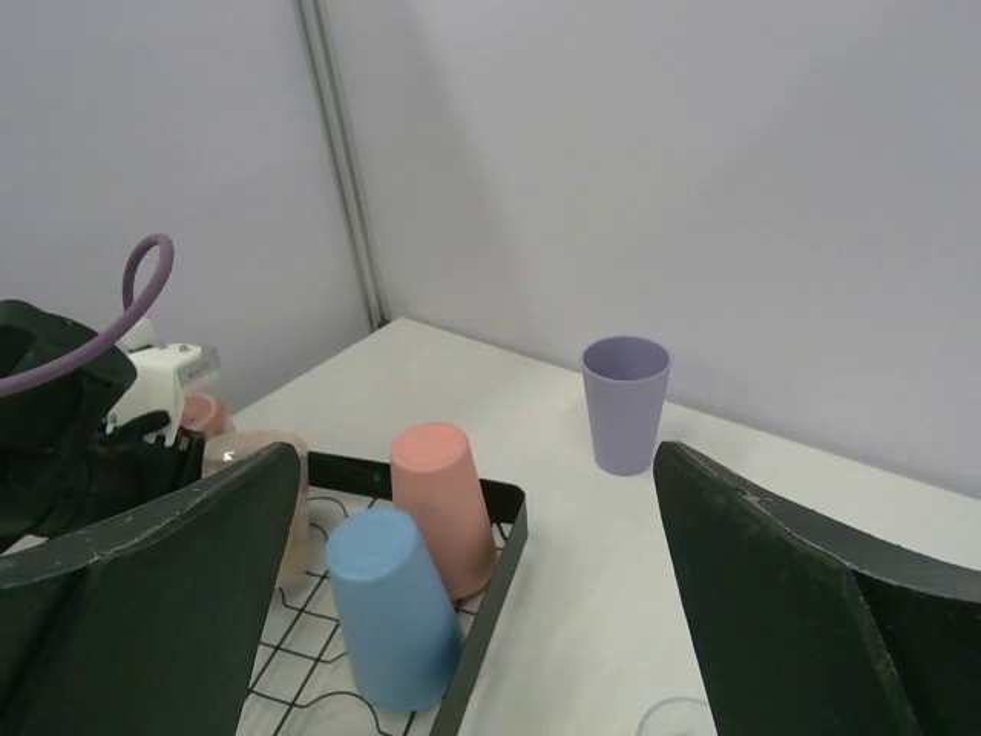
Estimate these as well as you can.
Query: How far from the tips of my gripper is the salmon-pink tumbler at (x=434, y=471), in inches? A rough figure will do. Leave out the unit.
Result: 12
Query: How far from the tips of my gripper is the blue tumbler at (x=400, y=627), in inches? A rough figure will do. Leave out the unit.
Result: 11
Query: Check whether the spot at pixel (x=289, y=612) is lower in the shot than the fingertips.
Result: yes
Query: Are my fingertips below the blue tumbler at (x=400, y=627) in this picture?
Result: no
